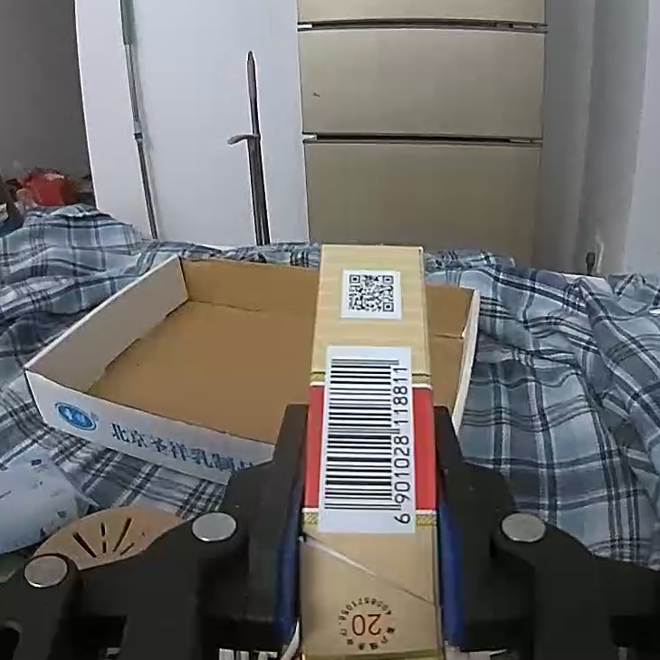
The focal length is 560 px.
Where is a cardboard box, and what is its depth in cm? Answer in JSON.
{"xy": [368, 510], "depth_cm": 8.5}
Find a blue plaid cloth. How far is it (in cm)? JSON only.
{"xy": [595, 399], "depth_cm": 30.6}
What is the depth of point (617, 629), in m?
0.061
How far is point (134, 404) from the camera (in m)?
0.320
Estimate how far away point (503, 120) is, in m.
1.115
